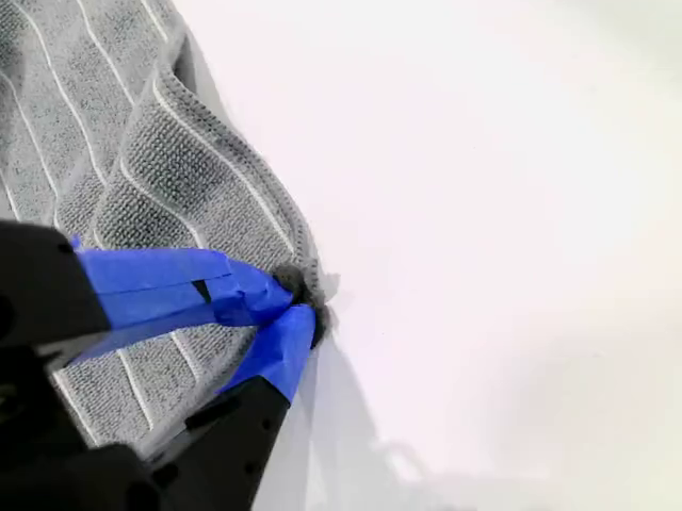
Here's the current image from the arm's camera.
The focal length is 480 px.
Which is nearer in depth, the spot at pixel (612, 296) or the spot at pixel (328, 268)?
The spot at pixel (612, 296).
In terms of distance from the camera, does the spot at pixel (555, 151) exceed the spot at pixel (346, 205)? (Y/N)
N.
what depth is the spot at pixel (568, 56) at
About 116 millimeters.
How much distance separates the camera from the spot at pixel (290, 256)?
About 139 millimeters.
Estimate depth: the spot at pixel (417, 364).
About 126 millimeters.
